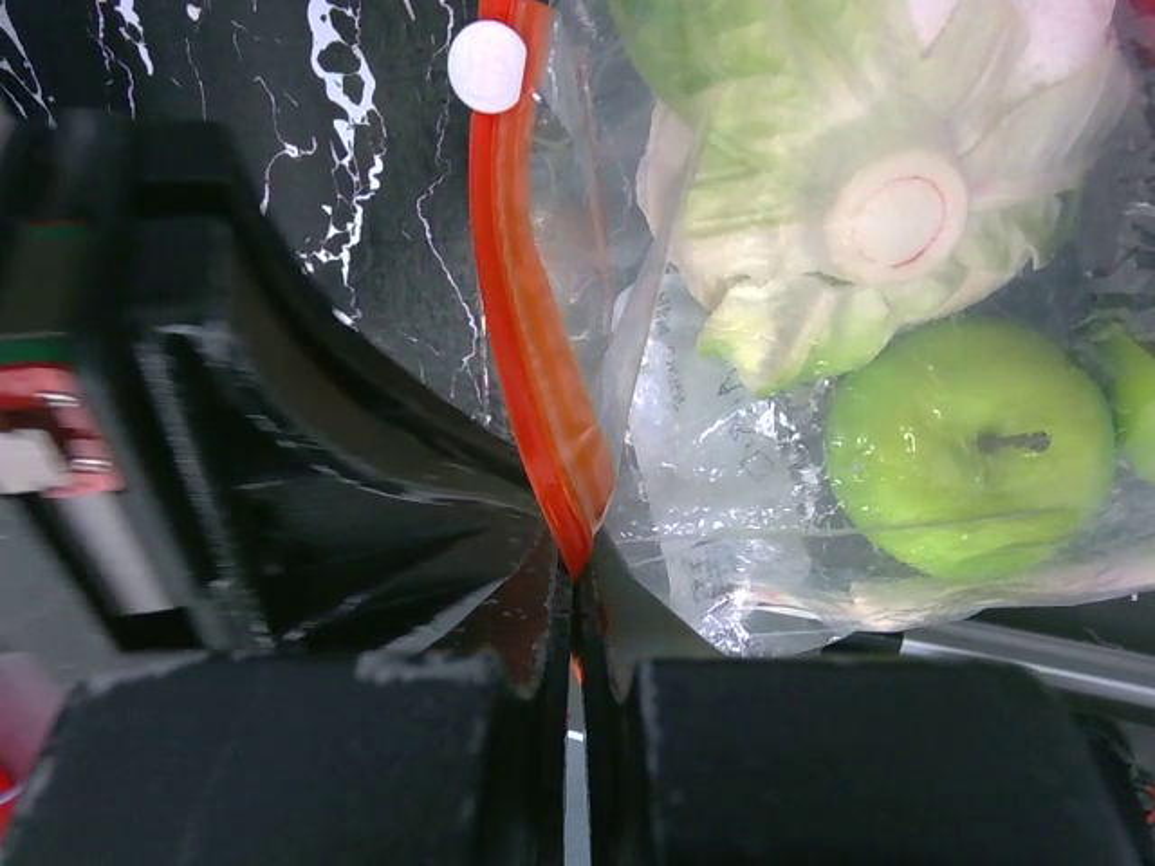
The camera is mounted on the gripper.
Q: How wide should I open the fingers to get around the lime-green round fruit near (x=971, y=441)?
A: 7.6 cm
